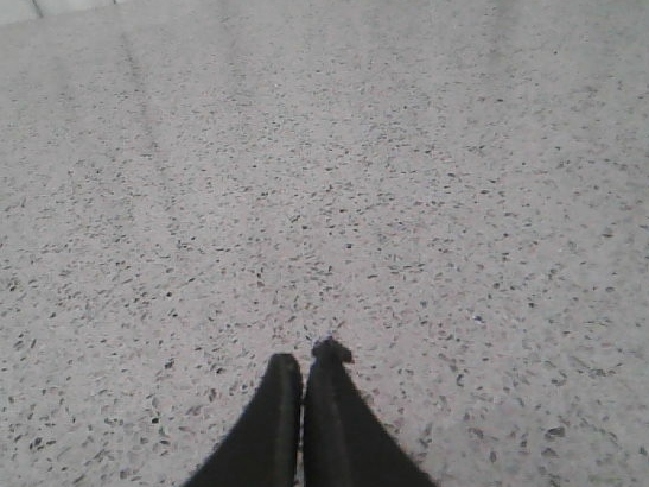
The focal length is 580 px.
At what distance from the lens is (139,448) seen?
0.526 ft

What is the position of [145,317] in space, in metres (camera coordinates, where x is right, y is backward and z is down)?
(-0.062, -0.201, 0.026)

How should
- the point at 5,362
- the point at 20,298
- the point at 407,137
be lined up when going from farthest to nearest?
the point at 407,137 → the point at 20,298 → the point at 5,362

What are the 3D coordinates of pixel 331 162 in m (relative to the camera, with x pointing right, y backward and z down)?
(0.003, -0.269, -0.038)

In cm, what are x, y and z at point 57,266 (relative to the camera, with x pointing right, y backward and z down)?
(-10.6, -23.1, 0.9)

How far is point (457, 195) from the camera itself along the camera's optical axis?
23.5 centimetres

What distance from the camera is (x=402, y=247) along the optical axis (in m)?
0.213

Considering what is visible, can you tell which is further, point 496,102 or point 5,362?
point 496,102

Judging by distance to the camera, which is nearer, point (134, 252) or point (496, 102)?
point (134, 252)

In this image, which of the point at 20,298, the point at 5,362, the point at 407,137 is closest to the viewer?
the point at 5,362

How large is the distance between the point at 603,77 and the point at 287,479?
290 mm

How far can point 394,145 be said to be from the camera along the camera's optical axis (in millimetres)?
273

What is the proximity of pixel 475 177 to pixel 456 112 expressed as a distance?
0.061 metres

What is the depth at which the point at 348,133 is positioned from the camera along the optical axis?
0.289 metres

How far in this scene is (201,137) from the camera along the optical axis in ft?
1.008

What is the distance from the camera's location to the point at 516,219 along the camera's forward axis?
8.58 inches

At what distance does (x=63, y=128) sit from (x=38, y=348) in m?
0.186

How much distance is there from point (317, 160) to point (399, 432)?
0.148m

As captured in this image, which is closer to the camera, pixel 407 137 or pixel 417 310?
pixel 417 310

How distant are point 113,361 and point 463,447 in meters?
0.109

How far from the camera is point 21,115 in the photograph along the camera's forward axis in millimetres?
364

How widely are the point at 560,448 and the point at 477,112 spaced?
7.16 inches

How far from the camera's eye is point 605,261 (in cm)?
19.5
